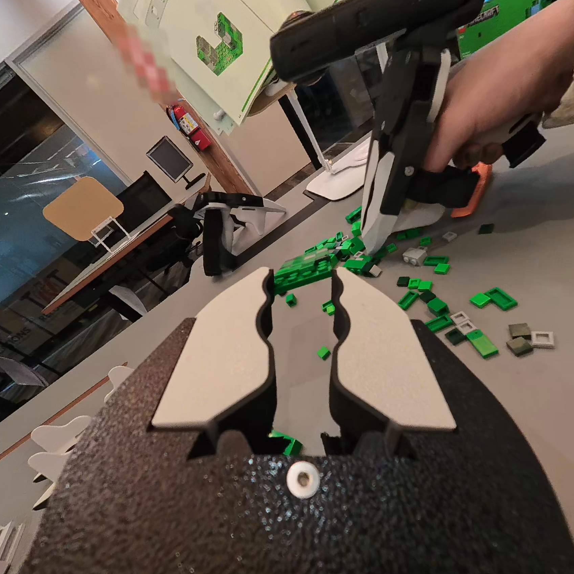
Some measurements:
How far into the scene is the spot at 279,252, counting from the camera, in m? 0.386 metres.
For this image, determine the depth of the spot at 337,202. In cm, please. 39.2 centimetres.
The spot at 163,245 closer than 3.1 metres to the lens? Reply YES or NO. YES.
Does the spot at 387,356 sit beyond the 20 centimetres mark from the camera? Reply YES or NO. NO.
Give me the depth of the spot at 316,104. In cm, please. 348.8 centimetres.
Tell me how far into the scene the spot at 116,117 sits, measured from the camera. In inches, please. 122.2 inches.
